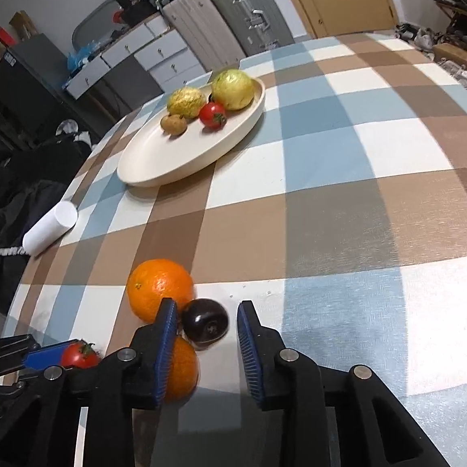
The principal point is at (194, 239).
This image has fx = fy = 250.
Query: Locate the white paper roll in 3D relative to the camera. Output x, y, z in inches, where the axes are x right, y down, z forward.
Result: (-9.6, -1.2, 13.0)
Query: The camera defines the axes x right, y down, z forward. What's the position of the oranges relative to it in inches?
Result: (-1.0, 0.9, 5.4)
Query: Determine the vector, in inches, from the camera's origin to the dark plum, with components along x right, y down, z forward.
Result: (0.0, 1.5, 5.0)
